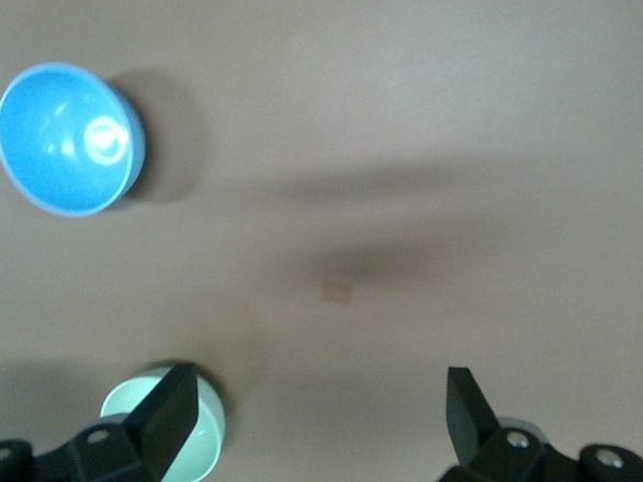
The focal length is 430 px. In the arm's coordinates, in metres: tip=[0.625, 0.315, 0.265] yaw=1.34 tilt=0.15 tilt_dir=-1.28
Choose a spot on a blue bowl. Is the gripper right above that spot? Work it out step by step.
Blue bowl: pixel (67, 135)
Going straight down, the gripper lands at: (376, 229)
Error right in the image: about -0.302 m
Error up in the image: about 0.095 m
Image right, in the arm's axes = (cos(yaw), sin(yaw)) = (cos(1.34), sin(1.34)) = (0.229, 0.973)
Image up, in the arm's axes = (-sin(yaw), cos(yaw)) = (-0.973, 0.229)
Move = error right * image right + error up * image up = -0.302 * (0.229, 0.973) + 0.095 * (-0.973, 0.229) = (-0.162, -0.272) m
Goal = tip + move = (0.625, 0.315) + (-0.162, -0.272) = (0.463, 0.043) m
Length of the move = sqrt((-0.162)^2 + (-0.272)^2) = 0.317 m
Lined up (within 0.02 m)? 0.317 >= 0.02, so no
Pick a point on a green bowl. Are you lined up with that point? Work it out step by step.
Green bowl: pixel (200, 441)
Going straight down, the gripper lands at: (376, 229)
Error right in the image: about -0.190 m
Error up in the image: about -0.236 m
Image right, in the arm's axes = (cos(yaw), sin(yaw)) = (cos(1.34), sin(1.34)) = (0.229, 0.973)
Image up, in the arm's axes = (-sin(yaw), cos(yaw)) = (-0.973, 0.229)
Move = error right * image right + error up * image up = -0.190 * (0.229, 0.973) + (-0.236) * (-0.973, 0.229) = (0.186, -0.239) m
Goal = tip + move = (0.625, 0.315) + (0.186, -0.239) = (0.811, 0.076) m
Length of the move = sqrt(0.186^2 + (-0.239)^2) = 0.303 m
Lined up (within 0.02 m)? 0.303 >= 0.02, so no
